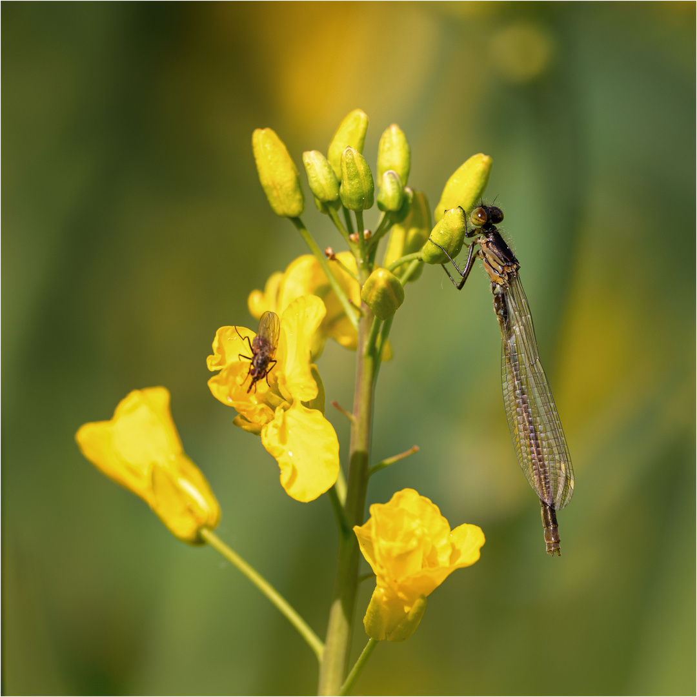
the spot at (510,367)/the yellow flower with crumpled petal at (282,399) closer to camera: yellow flower with crumpled petal at (282,399)
the green plant stem at (266,590) depth from viewpoint (cm): 9.0
depth reading for the small black fly (cm): 8.7
estimated 3D distance, the spot at (226,358) to the small black fly at (262,348) (cm): 0.3
the thin stem at (353,512) camera range (cm): 8.7
Euclidean the thin stem at (353,512)–the yellow flower with crumpled petal at (282,399) (cm): 1.2
camera range to the spot at (259,348) (cm): 8.7
